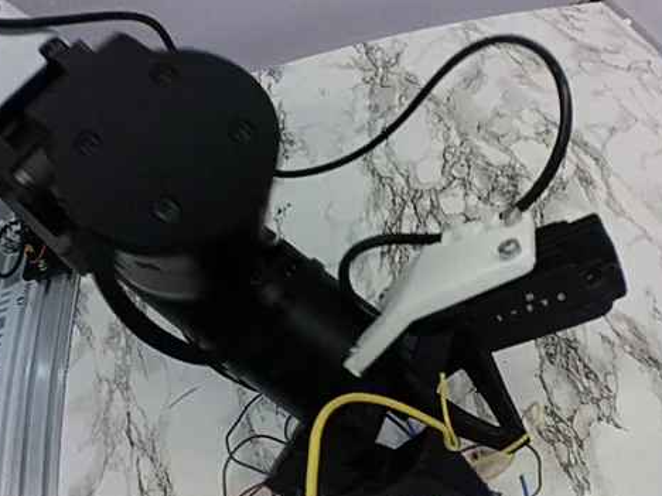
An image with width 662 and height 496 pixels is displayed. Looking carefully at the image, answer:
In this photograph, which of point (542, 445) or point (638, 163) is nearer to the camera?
point (542, 445)

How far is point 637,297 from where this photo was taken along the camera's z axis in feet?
1.052

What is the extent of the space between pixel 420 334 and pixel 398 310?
3.4 cm

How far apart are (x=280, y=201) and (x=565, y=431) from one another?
30.8 centimetres

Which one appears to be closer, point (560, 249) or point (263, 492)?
point (560, 249)

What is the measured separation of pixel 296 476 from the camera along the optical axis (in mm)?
164

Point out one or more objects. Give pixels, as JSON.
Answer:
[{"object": "yellow wire", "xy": [313, 474]}]

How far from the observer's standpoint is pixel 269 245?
18.5 cm

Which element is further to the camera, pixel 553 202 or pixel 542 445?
pixel 553 202

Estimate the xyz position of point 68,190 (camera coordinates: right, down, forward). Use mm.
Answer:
(-62, -14, 104)

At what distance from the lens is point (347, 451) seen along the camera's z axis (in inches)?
5.95

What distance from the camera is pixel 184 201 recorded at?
0.108 m

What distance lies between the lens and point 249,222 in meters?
0.113

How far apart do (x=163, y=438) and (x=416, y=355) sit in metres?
0.246

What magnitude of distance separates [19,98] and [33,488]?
333 millimetres

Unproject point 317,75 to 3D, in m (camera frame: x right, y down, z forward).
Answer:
(-0.015, -0.207, 0.563)

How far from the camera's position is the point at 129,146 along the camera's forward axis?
11.0cm

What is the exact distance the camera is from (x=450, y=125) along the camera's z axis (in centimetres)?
46.5
